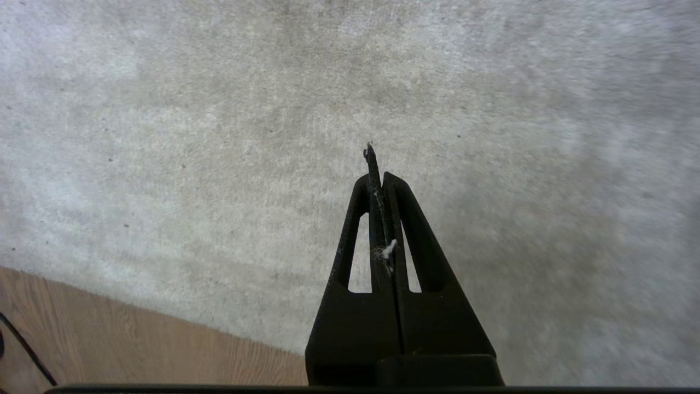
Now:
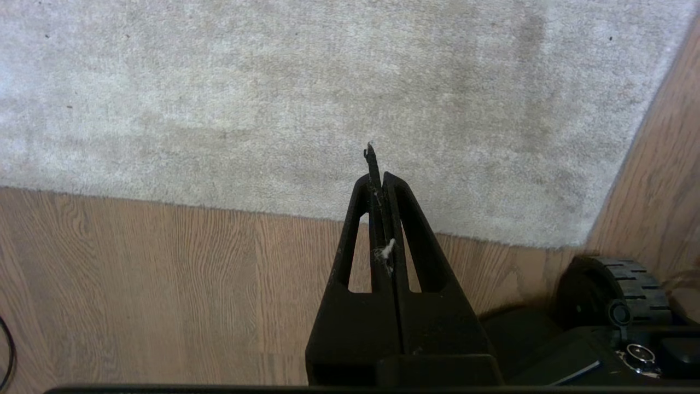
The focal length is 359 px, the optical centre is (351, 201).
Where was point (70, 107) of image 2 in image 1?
[126, 226]
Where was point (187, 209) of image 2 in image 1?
[233, 338]
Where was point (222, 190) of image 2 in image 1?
[269, 330]
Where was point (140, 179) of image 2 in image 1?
[187, 302]
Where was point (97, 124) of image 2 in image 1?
[150, 245]
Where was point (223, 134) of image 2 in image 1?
[275, 276]
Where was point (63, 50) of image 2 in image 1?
[123, 174]
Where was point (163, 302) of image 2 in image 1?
out of view
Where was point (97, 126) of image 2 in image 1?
[149, 246]
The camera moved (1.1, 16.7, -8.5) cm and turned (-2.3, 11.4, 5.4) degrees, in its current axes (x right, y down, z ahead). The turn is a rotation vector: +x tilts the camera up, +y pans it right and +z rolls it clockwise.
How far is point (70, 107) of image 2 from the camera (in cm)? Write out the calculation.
Same point in image 1: (126, 226)
Lens distortion: small
Corrected for the turn = (126, 226) rotated by (2.3, -11.4, -5.4) degrees = (15, 243)
Shift in y = 243 - 107 = 136 px
Pixels from centre = 243 - 201 = 42 px
Depth = (focal length * move down - pixels from centre * move ahead) / shift = (359 * 16.7 - 42 * (-8.5)) / 136 = (5995.3 - (-357)) / 136 = 6352.3 / 136 = 46.7 cm
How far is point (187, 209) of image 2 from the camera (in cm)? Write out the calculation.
Same point in image 1: (233, 338)
Lens distortion: small
Corrected for the turn = (233, 338) rotated by (2.3, -11.4, -5.4) degrees = (164, 348)
Shift in y = 348 - 209 = 139 px
Pixels from centre = 348 - 201 = 147 px
Depth = (focal length * move down - pixels from centre * move ahead) / shift = (359 * 16.7 - 147 * (-8.5)) / 139 = (5995.3 - (-1249.5)) / 139 = 7244.8 / 139 = 52.1 cm
